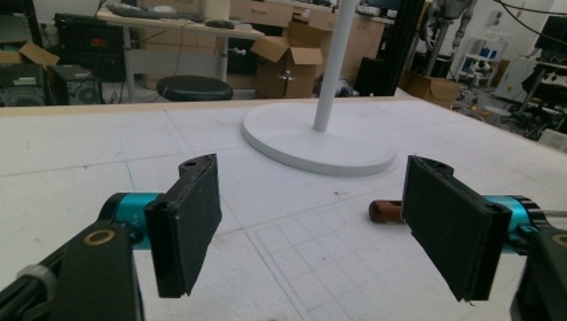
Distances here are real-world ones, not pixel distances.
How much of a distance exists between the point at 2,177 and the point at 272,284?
0.236m

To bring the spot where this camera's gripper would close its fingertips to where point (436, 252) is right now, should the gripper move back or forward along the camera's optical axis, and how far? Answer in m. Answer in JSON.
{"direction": "back", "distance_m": 0.029}

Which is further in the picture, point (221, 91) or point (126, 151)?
point (221, 91)

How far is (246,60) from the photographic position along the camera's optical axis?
2660 mm

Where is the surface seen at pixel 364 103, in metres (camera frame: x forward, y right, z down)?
(0.597, 0.166, -0.117)

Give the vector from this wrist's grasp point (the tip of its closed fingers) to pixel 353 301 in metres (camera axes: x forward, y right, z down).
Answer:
(0.066, 0.034, 0.080)

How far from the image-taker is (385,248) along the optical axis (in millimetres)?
226

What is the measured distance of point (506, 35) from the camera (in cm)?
407.0

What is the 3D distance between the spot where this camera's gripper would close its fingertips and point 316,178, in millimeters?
193

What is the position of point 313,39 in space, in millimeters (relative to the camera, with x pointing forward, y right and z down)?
(2503, 258, -1045)

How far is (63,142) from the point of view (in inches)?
11.53

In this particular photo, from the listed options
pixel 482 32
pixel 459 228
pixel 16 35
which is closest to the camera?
pixel 459 228

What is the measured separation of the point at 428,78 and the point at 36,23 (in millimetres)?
3331

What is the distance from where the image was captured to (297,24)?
2.655 meters

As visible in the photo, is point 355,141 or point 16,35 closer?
point 355,141

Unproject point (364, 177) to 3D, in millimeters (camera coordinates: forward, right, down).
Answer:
(322, 89, 19)

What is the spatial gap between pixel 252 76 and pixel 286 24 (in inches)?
24.37

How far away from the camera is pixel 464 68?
454.8cm

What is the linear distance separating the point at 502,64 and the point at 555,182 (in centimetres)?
487.7

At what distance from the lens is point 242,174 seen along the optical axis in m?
0.291

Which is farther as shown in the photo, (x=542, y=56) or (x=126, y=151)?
(x=542, y=56)

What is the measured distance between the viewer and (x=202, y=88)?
1.242 m

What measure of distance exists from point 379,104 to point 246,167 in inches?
15.97

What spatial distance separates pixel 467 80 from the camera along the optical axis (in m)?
4.538

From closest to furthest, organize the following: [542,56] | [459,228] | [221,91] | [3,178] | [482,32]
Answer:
[459,228], [3,178], [221,91], [542,56], [482,32]

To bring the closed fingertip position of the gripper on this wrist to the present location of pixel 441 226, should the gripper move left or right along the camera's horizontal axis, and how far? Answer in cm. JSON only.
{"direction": "right", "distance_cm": 3.6}

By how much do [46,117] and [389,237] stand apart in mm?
393
